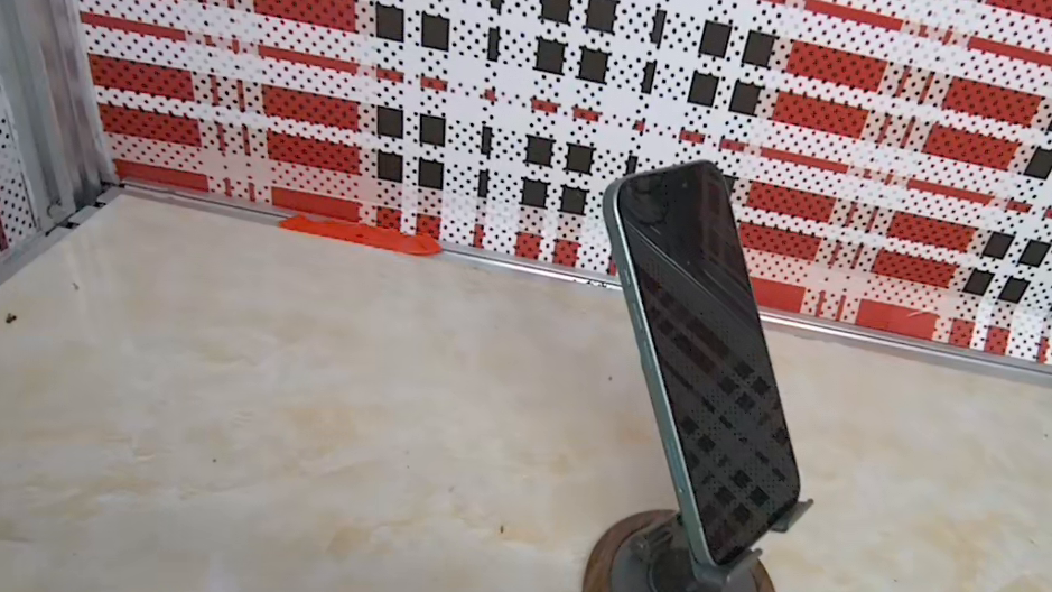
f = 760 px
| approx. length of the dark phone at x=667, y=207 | 5.8 inches |
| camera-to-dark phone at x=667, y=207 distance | 11.6 inches |
